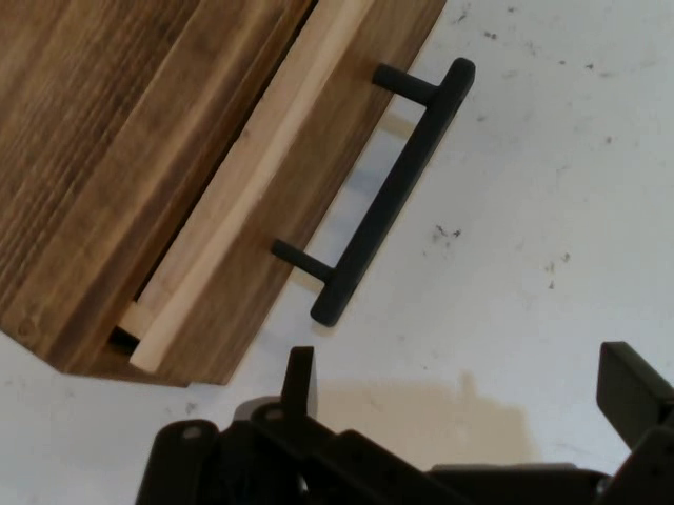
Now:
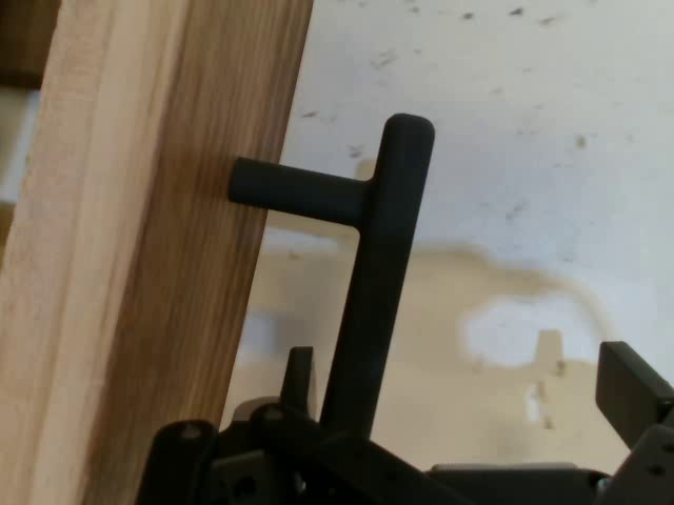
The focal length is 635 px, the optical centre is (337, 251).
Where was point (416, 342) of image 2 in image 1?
[487, 225]
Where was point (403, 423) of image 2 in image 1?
[467, 266]
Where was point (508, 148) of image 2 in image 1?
[568, 135]
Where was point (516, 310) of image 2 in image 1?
[549, 221]
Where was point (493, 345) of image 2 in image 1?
[531, 237]
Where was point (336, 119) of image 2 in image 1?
[476, 99]
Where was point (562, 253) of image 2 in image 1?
[584, 196]
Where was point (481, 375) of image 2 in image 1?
[520, 251]
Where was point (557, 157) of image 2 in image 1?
[595, 146]
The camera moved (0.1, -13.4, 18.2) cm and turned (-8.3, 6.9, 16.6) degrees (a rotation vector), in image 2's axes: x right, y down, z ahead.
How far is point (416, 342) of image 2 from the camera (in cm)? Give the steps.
Match in image 1: (487, 225)
Lens distortion: small
Corrected for the turn = (487, 225) rotated by (8.3, -6.9, -16.6) degrees = (384, 103)
Parallax in y = 103 - 342 = -239 px
Pixels from centre = 103 - 251 = -148 px
Depth = (focal length * move down - pixels from centre * move ahead) / parallax = (635 * (-13.4) - (-148) * 18.2) / (-239) = (-8509 - (-2693.6)) / (-239) = -5815.4 / (-239) = 24.3 cm
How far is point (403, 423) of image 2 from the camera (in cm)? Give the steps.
Match in image 1: (467, 266)
Lens distortion: small
Corrected for the turn = (467, 266) rotated by (8.3, -6.9, -16.6) degrees = (376, 149)
Parallax in y = 149 - 423 = -274 px
Pixels from centre = 149 - 251 = -102 px
Depth = (focal length * move down - pixels from centre * move ahead) / parallax = (635 * (-13.4) - (-102) * 18.2) / (-274) = (-8509 - (-1856.4)) / (-274) = -6652.6 / (-274) = 24.3 cm
